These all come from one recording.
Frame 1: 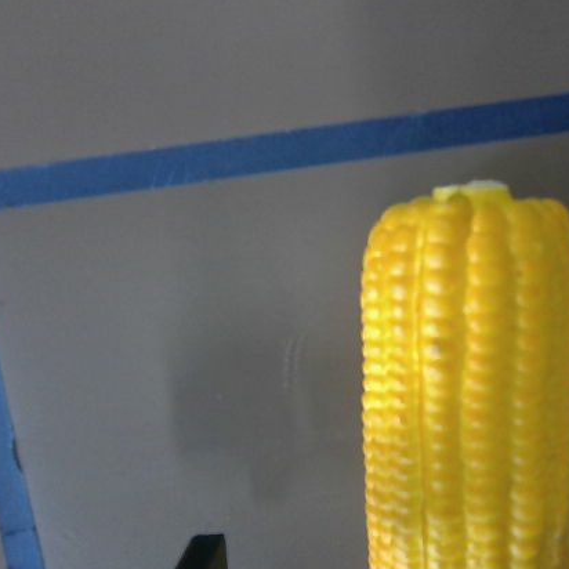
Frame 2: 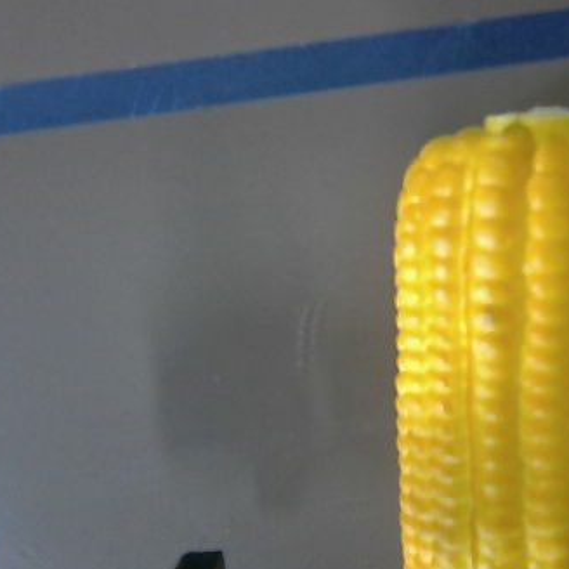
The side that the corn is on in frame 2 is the right.
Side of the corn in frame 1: right.
